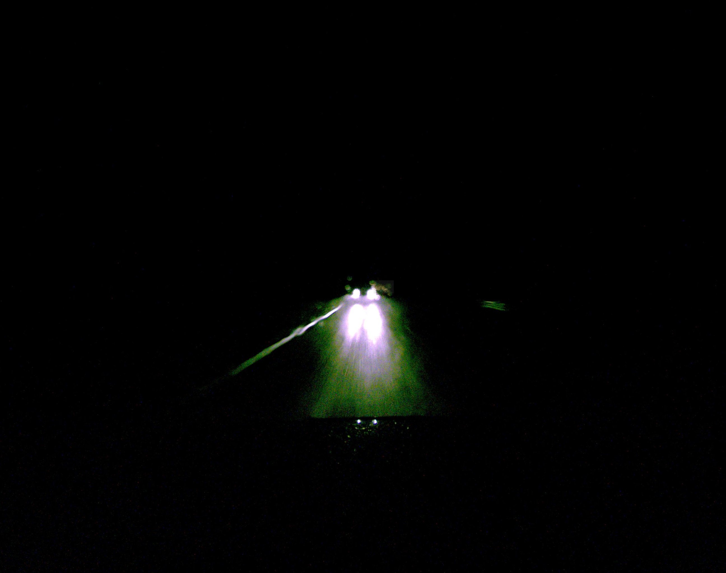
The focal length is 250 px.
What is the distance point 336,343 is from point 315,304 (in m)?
11.2

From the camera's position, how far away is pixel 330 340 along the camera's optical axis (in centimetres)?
798

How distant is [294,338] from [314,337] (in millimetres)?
722

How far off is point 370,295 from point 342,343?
61.7ft

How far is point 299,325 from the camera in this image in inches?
401

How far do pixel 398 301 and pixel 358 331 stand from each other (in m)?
16.3

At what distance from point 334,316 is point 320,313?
0.82 metres

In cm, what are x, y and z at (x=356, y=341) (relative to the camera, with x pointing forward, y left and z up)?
(785, 25, -160)

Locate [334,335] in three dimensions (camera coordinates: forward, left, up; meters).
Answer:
(8.93, 1.04, -1.62)

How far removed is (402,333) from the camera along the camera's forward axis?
925 cm

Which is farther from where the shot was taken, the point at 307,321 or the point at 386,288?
the point at 386,288

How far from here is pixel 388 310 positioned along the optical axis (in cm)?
1767

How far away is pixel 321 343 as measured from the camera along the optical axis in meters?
7.71

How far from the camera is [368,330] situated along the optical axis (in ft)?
32.0

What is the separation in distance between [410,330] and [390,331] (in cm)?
81

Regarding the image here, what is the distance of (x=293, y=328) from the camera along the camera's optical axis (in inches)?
373

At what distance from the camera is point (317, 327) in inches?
425

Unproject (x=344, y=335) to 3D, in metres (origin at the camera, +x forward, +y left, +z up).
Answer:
(8.96, 0.72, -1.61)

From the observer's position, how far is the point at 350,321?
40.1 ft
